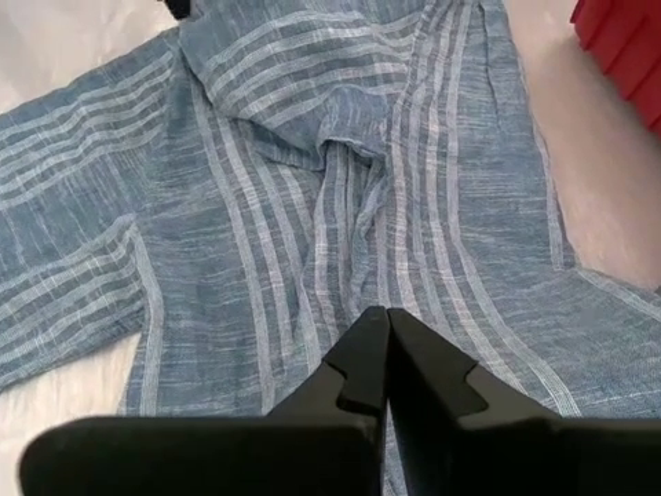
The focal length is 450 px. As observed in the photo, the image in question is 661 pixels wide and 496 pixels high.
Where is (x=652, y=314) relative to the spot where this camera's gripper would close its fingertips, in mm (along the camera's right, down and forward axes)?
(142, 13, 101)

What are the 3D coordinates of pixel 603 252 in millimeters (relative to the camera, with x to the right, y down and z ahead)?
(203, 4, 324)

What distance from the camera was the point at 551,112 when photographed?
383mm

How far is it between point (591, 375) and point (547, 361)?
20mm

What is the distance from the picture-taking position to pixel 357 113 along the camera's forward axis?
0.331 m

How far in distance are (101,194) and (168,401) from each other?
16.3 cm

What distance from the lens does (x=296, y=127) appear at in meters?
0.343

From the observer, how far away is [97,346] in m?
0.293

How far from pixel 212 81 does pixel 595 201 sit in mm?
314

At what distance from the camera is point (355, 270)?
0.285 meters

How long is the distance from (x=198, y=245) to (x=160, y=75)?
174mm

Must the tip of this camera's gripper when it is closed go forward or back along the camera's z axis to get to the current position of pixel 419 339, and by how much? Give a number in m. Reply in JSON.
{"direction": "back", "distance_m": 0.025}

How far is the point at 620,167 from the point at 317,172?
0.817ft

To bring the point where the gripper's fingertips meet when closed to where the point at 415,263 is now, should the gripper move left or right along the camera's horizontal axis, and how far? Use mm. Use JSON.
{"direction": "right", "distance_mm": 44}

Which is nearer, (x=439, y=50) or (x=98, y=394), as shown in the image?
(x=98, y=394)

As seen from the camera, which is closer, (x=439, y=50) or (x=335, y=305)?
(x=335, y=305)

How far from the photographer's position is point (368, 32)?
0.361 metres

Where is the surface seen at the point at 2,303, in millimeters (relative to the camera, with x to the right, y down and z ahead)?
(-221, 38, 303)

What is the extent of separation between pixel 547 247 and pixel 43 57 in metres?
0.449

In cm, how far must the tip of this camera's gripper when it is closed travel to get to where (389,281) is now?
18.2

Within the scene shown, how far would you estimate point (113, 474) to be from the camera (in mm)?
35

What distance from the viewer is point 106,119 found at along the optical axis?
0.367 meters

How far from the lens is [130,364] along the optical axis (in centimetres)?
29.1

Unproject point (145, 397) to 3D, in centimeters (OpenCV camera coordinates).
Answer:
(-11.3, 9.1, 27.5)

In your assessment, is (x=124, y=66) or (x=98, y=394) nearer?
(x=98, y=394)
